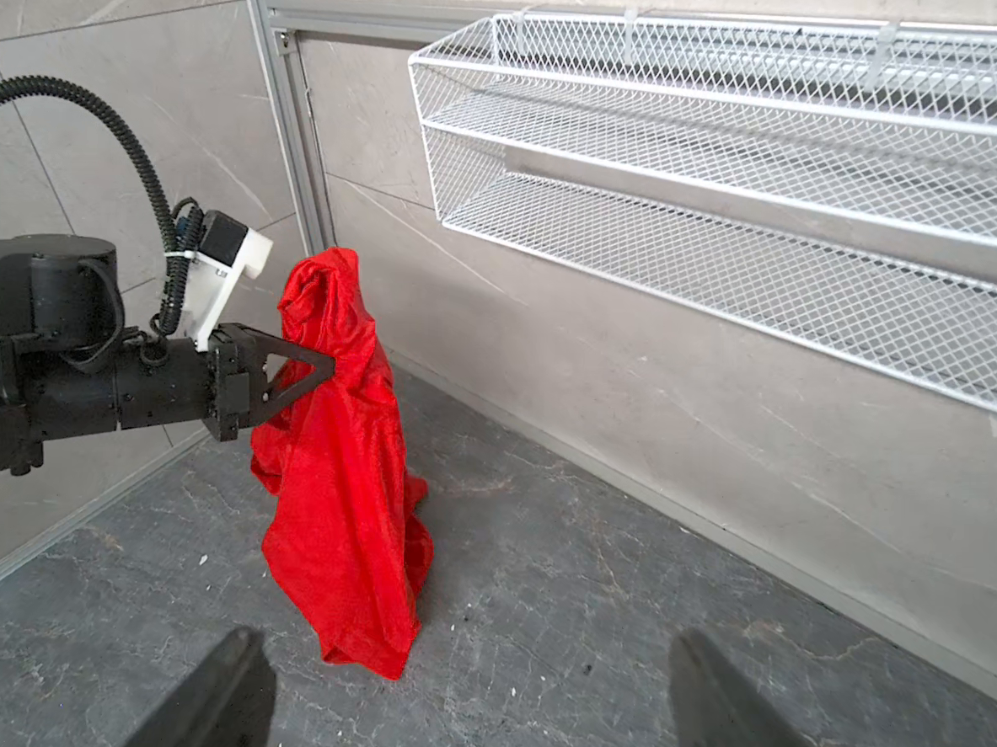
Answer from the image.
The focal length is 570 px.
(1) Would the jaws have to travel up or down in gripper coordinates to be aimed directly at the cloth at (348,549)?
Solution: Down
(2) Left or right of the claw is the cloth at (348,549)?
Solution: Left
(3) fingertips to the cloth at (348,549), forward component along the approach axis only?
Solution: 0.264 metres
